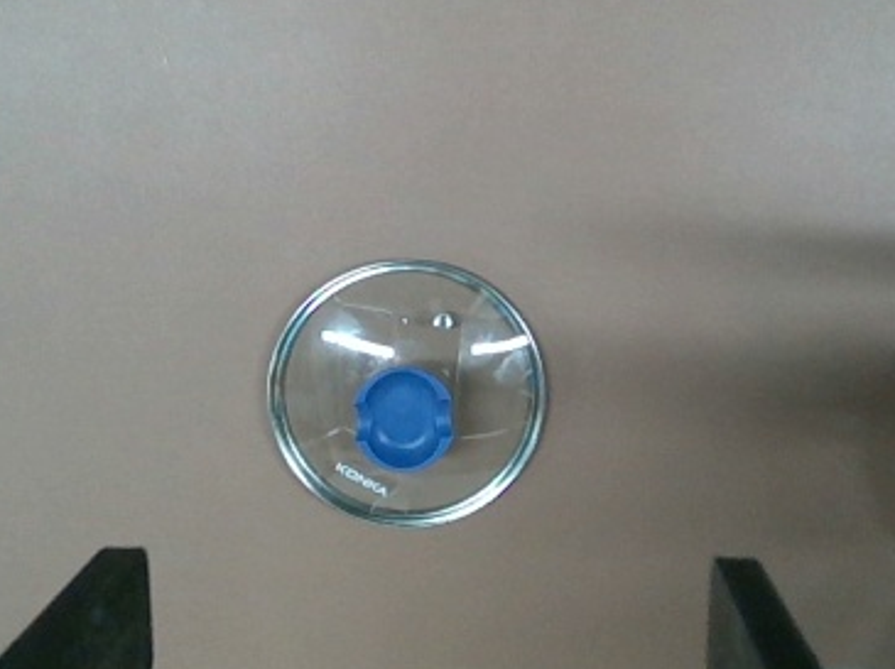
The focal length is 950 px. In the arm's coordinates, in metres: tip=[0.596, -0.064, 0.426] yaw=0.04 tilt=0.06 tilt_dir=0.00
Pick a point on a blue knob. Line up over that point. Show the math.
Blue knob: pixel (403, 403)
Going straight down, the gripper lands at: (436, 292)
Gap right in the image ~ -0.020 m
Gap up in the image ~ -0.055 m
Image right, in the arm's axes = (cos(yaw), sin(yaw)) = (cos(0.04), sin(0.04)) = (0.999, 0.040)
Image up, in the arm's axes = (-sin(yaw), cos(yaw)) = (-0.040, 0.999)
Move = gap right * image right + gap up * image up = -0.020 * (0.999, 0.040) + (-0.055) * (-0.040, 0.999) = (-0.018, -0.056) m
Goal = tip + move = (0.596, -0.064) + (-0.018, -0.056) = (0.578, -0.120) m
Length of the move = sqrt((-0.018)**2 + (-0.056)**2) = 0.059 m
Lined up before moving (within 0.02 m)? 0.059 >= 0.02, so no
